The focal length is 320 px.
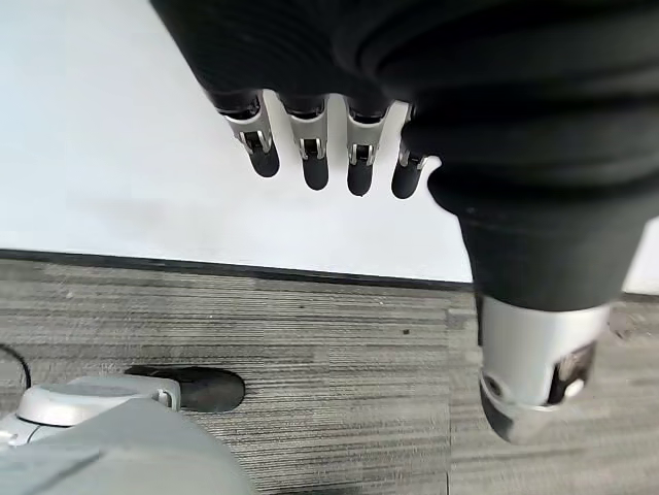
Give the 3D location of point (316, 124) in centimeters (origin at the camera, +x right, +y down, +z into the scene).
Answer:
(-0.9, -6.4, 14.5)

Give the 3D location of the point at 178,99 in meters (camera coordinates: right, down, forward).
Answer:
(-0.086, -0.091, 0.177)

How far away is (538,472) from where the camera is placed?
0.67 meters

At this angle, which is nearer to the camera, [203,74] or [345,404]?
[203,74]

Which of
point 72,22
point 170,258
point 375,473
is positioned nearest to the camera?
point 72,22

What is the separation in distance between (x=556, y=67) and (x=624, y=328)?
1.02 metres

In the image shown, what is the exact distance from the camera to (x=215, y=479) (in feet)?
0.60

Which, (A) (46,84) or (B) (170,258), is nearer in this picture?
(A) (46,84)

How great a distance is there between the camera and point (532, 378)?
6.7 cm

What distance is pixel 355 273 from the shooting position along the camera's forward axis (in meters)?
0.57

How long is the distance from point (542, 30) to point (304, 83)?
5.4 cm

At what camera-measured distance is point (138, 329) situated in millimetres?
521

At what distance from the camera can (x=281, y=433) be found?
0.55 meters

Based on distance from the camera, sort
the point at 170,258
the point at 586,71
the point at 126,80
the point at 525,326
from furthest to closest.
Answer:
1. the point at 170,258
2. the point at 126,80
3. the point at 525,326
4. the point at 586,71

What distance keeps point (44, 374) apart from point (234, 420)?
0.29m

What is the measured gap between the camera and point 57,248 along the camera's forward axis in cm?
46.3

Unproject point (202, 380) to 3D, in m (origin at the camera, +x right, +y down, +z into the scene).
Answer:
(-0.215, 0.184, 0.517)

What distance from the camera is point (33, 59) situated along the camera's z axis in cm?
15.4

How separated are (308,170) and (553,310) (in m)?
0.15

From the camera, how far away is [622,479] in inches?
28.41

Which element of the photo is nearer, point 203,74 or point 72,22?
point 203,74

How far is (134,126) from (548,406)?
0.24m

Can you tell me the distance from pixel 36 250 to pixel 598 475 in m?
1.17
